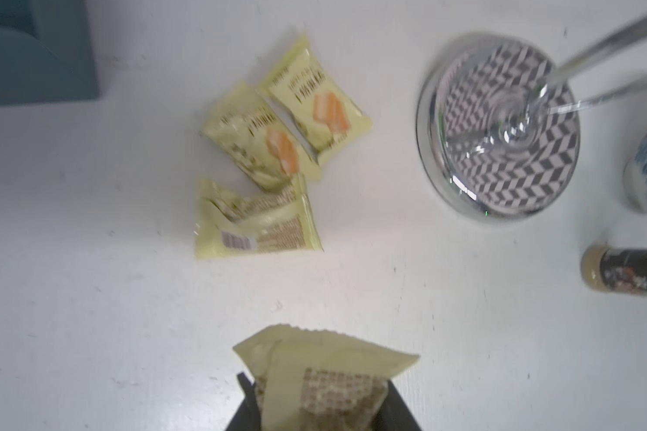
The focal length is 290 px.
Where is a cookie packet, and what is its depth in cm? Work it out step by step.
Pixel: (330, 120)
Endpoints: (281, 60), (345, 145)
Size in pixels = sqrt((345 - 281)^2 + (145 - 60)^2) = 106 px
Physical size: about 7.8 cm
Distance = focal length * physical size / size in pixels = 290 * 7.8 / 106 = 21.3 cm
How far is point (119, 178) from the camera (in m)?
0.207
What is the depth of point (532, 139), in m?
0.243
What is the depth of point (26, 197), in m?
0.196
